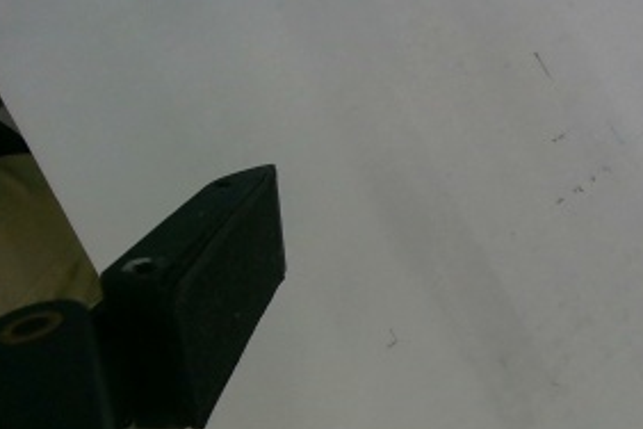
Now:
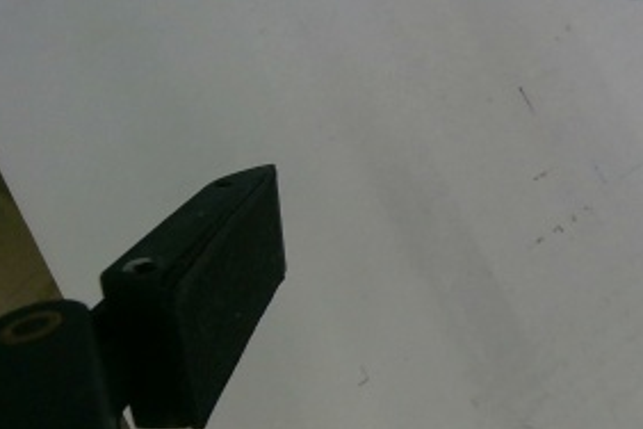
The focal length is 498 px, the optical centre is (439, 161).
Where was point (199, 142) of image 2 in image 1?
[223, 114]
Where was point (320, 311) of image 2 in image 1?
[347, 275]
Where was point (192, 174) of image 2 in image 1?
[217, 145]
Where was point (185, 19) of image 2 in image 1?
out of view
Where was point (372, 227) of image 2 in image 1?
[396, 192]
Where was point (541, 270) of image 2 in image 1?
[563, 230]
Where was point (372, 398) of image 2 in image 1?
[402, 359]
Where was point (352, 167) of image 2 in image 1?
[374, 134]
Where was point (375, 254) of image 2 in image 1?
[399, 218]
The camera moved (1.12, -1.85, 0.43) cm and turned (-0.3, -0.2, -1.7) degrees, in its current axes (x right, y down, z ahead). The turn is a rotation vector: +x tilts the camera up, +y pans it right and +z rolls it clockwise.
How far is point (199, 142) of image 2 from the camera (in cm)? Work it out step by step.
In image 1: (223, 114)
Lens distortion: small
Without the rotation = (223, 114) rotated by (0.3, 0.2, 1.7) degrees = (226, 105)
Disparity in y = 105 − 142 = -37 px
Pixels from centre = 105 − 161 = -56 px
Depth = (focal length × move down − pixels from centre × move ahead) ÷ disparity = (498 × (-1.85) − (-56) × 0.43) ÷ (-37) = (-921.3 − (-24.08)) ÷ (-37) = -897.22 ÷ (-37) = 24.2 cm
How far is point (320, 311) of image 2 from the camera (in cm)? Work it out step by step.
In image 1: (347, 275)
Lens distortion: small
Without the rotation = (347, 275) rotated by (0.3, 0.2, 1.7) degrees = (346, 269)
Disparity in y = 269 − 311 = -42 px
Pixels from centre = 269 − 161 = 108 px
Depth = (focal length × move down − pixels from centre × move ahead) ÷ disparity = (498 × (-1.85) − 108 × 0.43) ÷ (-42) = (-921.3 − 46.44) ÷ (-42) = -967.74 ÷ (-42) = 23.0 cm
